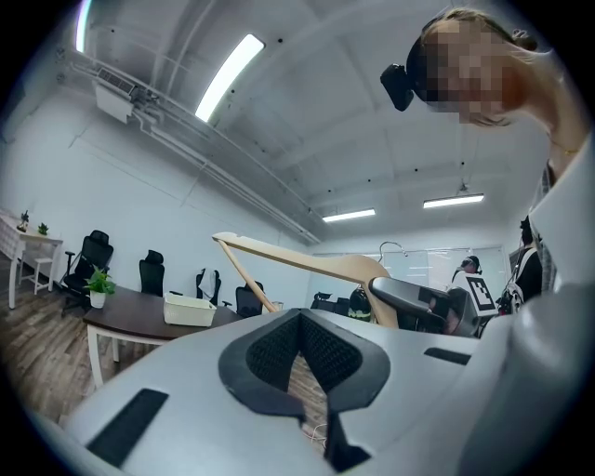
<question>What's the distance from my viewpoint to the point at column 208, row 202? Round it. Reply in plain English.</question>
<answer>From the viewpoint of this photo, the point at column 208, row 202 is 2.5 m away.</answer>
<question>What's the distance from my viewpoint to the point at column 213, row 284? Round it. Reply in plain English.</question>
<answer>From the viewpoint of this photo, the point at column 213, row 284 is 2.3 m away.</answer>
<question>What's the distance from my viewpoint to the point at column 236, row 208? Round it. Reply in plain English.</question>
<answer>From the viewpoint of this photo, the point at column 236, row 208 is 3.0 m away.</answer>
